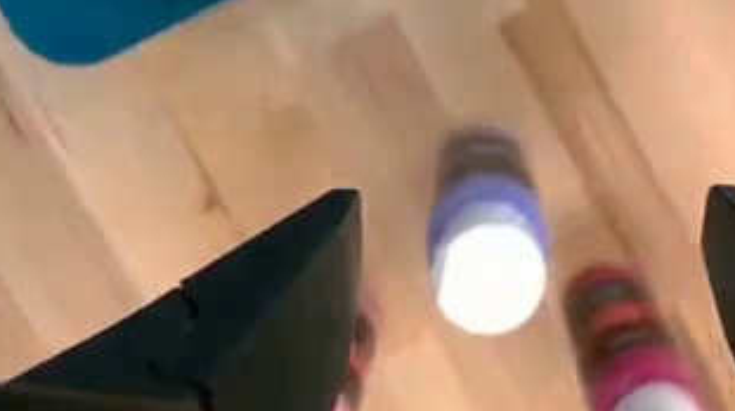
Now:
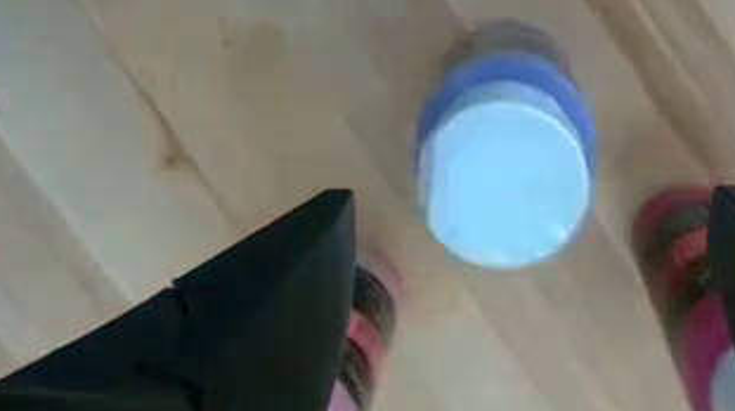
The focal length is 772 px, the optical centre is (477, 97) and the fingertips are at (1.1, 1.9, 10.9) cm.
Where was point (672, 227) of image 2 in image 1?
[595, 298]
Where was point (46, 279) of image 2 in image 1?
[88, 291]
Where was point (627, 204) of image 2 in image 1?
[561, 277]
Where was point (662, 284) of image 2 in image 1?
[584, 343]
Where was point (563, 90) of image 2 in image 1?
[523, 184]
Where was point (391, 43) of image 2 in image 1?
[396, 132]
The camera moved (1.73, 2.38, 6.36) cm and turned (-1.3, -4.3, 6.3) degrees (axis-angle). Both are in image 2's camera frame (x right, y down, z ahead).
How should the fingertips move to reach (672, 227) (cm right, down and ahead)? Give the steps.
In image 1: (595, 298)
Lens distortion: small
With the camera's turn undone = (595, 298) rotated by (1.3, 4.3, -6.3) degrees = (675, 265)
Disparity in y = 265 − 227 = 38 px
Pixels from centre = 265 − 97 = 168 px
Depth = (focal length × move down − pixels from centre × move ahead) ÷ disparity = (772 × 2.38 − 168 × 6.36) ÷ 38 = (1837.36 − 1068.48) ÷ 38 = 768.88 ÷ 38 = 20.2 cm
Right of the camera = (x − centre x) × depth ÷ focal length = (672 − 477) × 20.2 ÷ 772 = 5.1 cm
Down from the camera = (y − centre y) × depth ÷ focal length = (227 − 97) × 20.2 ÷ 772 = 3.4 cm
Offset = (right, down, depth) − fingertips = (5.1, 3.4, 20.2) − (1.1, 1.9, 10.9) = (4.0, 1.5, 9.3) cm
Would the fingertips close on that exact spot? no
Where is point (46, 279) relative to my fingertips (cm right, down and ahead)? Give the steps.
In image 1: (88, 291)
Lens distortion: small
With the camera's turn undone = (88, 291) rotated by (1.3, 4.3, -6.3) degrees = (181, 303)
Disparity in x = 181 − 46 = 135 px
Pixels from centre = 181 − 477 = -296 px
Depth = (focal length × move right − pixels from centre × move ahead) ÷ disparity = (772 × 1.73 − (-296) × 6.36) ÷ 135 = (1335.56 − (-1882.56)) ÷ 135 = 3218.12 ÷ 135 = 23.8 cm
Right of the camera ≈ -13.4 cm
Down from the camera ≈ 5.7 cm
Offset = (right, down, depth) − fingertips = (-13.4, 5.7, 23.8) − (1.1, 1.9, 10.9) = (-14.5, 3.8, 12.9) cm
Would the fingertips close on that exact spot? no
